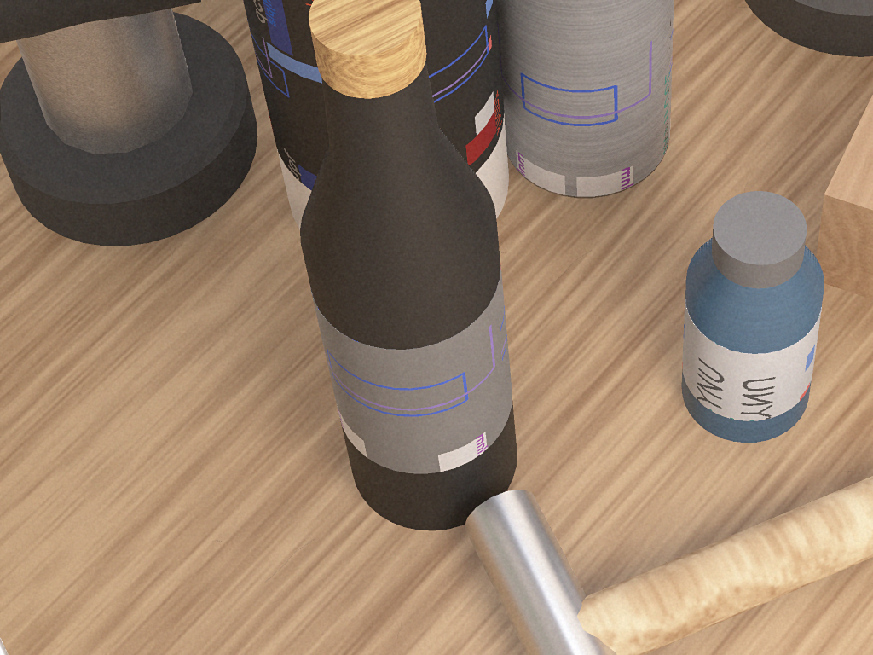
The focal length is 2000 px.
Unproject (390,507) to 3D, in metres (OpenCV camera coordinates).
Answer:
(-0.016, 0.063, 0.697)

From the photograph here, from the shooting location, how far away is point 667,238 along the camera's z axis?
76.7 cm

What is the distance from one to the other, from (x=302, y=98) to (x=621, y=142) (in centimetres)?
13.0

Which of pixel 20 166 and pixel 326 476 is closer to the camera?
pixel 326 476

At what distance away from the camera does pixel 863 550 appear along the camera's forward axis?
66.7 centimetres

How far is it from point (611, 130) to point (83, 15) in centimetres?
19.7

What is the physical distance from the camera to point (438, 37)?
2.202ft

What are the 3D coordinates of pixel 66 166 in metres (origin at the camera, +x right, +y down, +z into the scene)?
(-0.142, -0.062, 0.765)

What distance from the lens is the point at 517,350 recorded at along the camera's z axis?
2.440ft

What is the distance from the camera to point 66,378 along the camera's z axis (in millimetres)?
752

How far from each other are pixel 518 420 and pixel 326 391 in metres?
0.072

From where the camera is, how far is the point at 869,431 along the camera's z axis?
712 mm

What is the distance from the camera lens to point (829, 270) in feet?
2.434

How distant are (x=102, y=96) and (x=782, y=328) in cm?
26.6

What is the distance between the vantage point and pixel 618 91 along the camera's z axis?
2.386 feet

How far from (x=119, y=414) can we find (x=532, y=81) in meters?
0.196

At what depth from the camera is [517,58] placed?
28.58 inches

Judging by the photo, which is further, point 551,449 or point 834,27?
point 834,27

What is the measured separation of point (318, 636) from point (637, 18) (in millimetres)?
242

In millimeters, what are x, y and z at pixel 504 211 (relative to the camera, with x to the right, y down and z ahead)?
(26, -45, 781)
